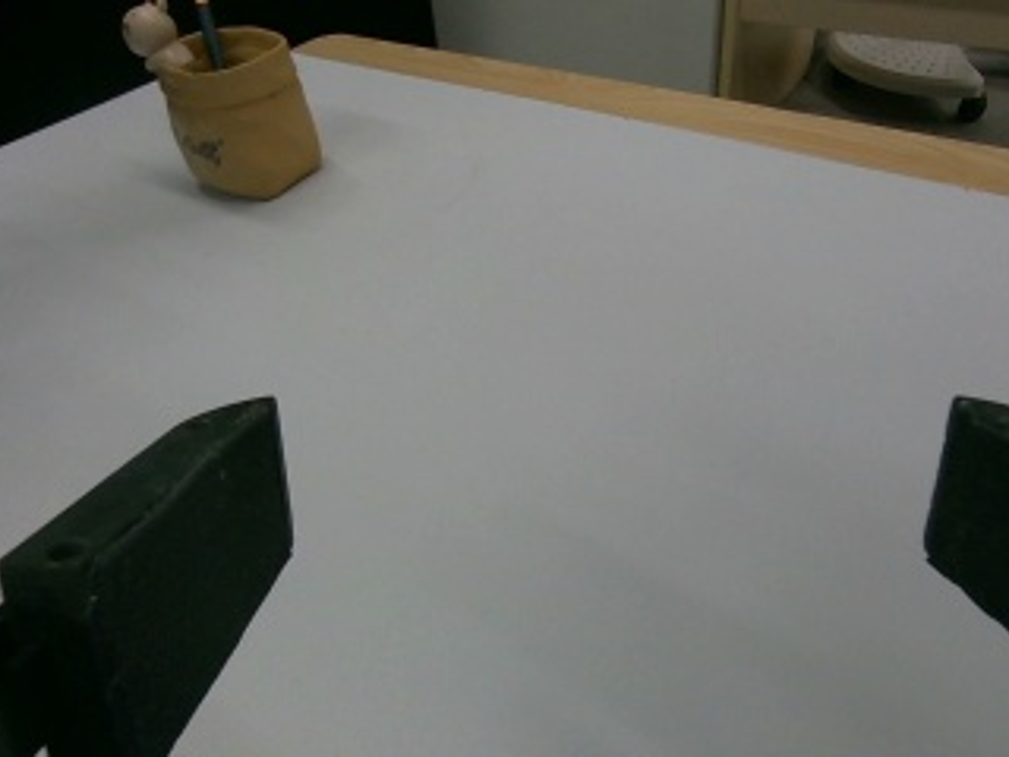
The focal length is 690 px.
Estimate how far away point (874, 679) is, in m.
0.183
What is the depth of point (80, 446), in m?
0.274
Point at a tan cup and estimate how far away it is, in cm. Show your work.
Pixel: (247, 134)
Edges: (174, 135), (299, 92)
Span in pixels = √((299 - 174)² + (135 - 92)²) = 132 px
Physical span ≈ 7.6 cm
Depth = focal length · physical span / span in pixels = 690 · 7.6 / 132 = 39.7 cm
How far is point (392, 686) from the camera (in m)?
0.194
